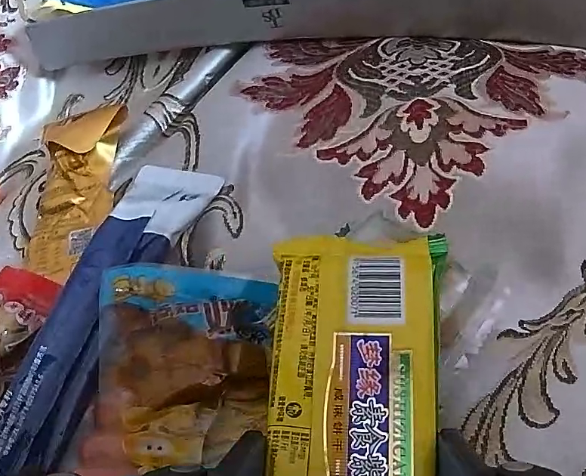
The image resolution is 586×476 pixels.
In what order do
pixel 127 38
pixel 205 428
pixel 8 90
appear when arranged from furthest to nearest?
1. pixel 8 90
2. pixel 127 38
3. pixel 205 428

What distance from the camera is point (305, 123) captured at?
9.87 inches

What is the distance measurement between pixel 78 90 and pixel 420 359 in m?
0.305

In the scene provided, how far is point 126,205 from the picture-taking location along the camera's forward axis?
0.236 metres

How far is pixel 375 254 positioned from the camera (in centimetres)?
16.1

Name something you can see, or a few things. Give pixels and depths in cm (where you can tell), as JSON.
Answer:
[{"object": "yellow packet", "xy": [353, 377], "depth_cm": 14.0}, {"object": "clear wrapper", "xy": [466, 301]}]

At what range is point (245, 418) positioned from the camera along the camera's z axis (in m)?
0.172

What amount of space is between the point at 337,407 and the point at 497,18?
0.198m

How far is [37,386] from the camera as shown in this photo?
0.193m

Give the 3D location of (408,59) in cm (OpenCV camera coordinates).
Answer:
(5.2, -8.4, 25.1)

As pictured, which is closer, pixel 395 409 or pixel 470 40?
pixel 395 409

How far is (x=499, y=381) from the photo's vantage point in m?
0.175

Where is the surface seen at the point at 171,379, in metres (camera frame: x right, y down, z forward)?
(-0.041, 0.046, 0.181)

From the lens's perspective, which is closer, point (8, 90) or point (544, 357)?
point (544, 357)

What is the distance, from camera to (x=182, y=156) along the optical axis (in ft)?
0.842

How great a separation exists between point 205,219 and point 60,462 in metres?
0.115

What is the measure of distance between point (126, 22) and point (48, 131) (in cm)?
8.0

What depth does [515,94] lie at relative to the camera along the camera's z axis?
0.220m
